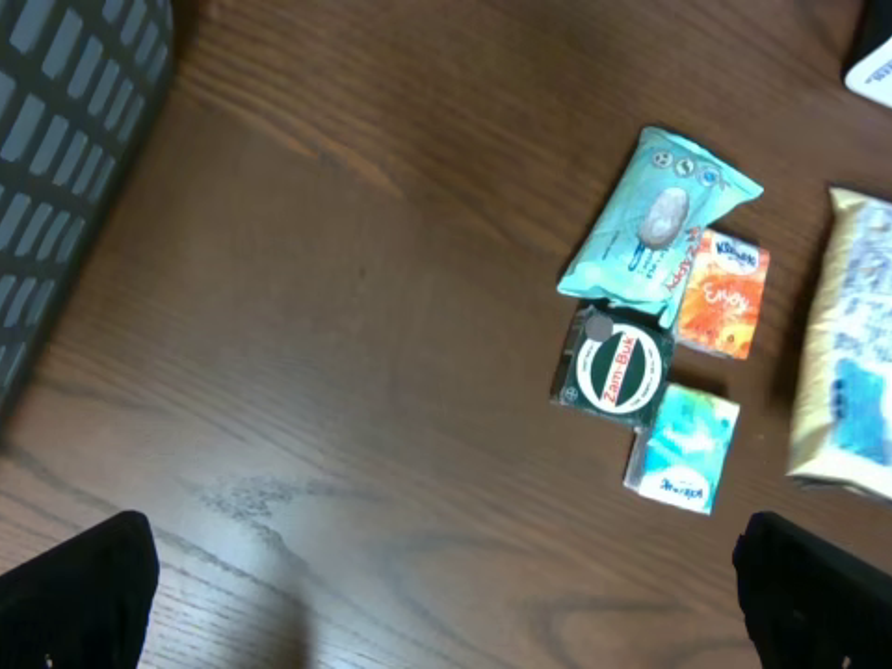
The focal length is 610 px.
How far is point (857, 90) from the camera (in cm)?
42.4
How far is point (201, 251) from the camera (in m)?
0.37
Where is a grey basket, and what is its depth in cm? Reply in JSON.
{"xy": [4, 90], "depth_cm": 20.8}
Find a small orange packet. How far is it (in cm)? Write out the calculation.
Pixel: (727, 279)
Edge pixels: (709, 352), (737, 240)
Apparent size = sqrt((737 - 709)^2 + (352 - 240)^2) = 115 px
Physical size: about 7.3 cm
Distance from the camera = focal length * physical size / apparent size = 610 * 7.3 / 115 = 38.7 cm
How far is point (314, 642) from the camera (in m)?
0.38
